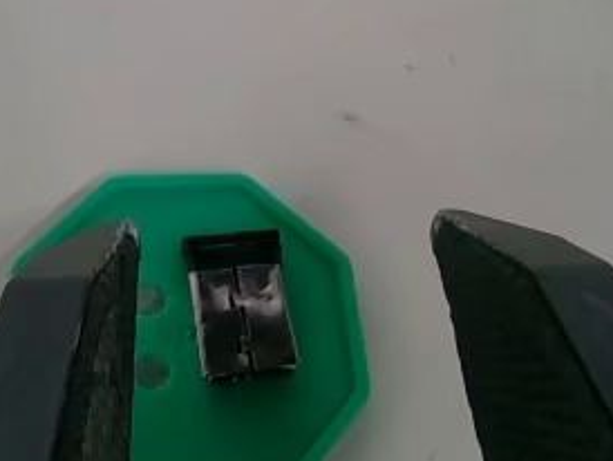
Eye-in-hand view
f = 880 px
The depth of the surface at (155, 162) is 12.9 centimeters.
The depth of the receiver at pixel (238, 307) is 11.7 centimeters.
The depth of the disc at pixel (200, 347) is 11.5 centimeters.
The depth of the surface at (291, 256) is 12.5 centimeters.
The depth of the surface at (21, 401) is 6.5 centimeters.
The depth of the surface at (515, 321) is 8.2 centimeters.
